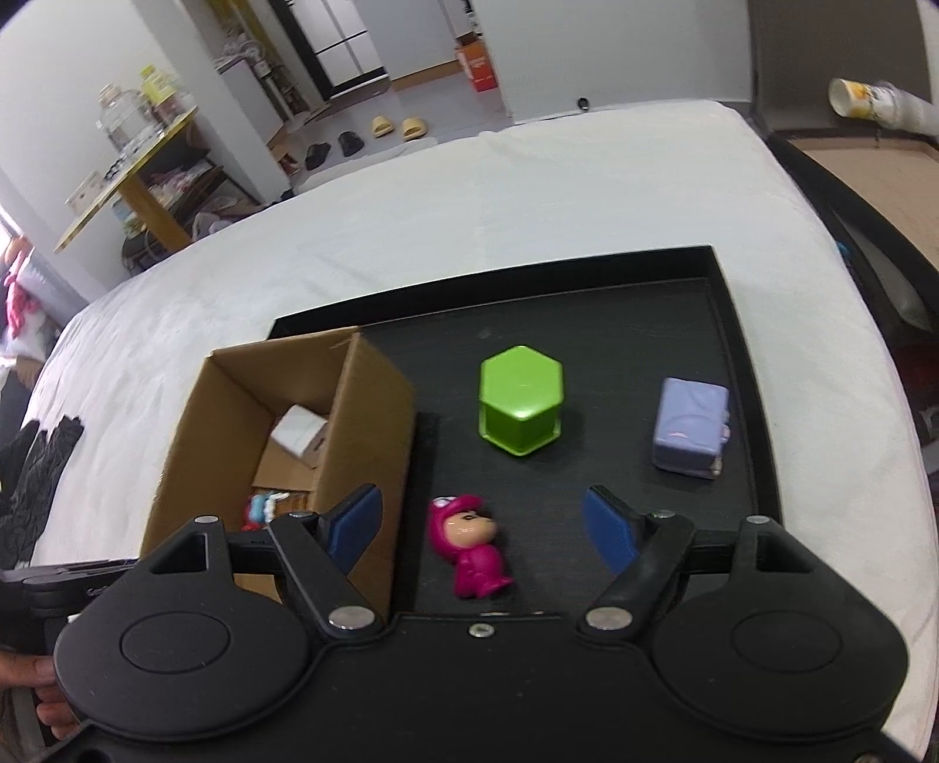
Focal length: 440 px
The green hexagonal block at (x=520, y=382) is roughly 4.8 cm across.
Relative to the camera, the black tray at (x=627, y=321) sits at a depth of 31.7 cm.
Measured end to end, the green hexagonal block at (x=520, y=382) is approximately 7.2 cm.
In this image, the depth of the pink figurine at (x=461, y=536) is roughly 23.9 cm.
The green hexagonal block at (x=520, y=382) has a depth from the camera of 25.7 cm.
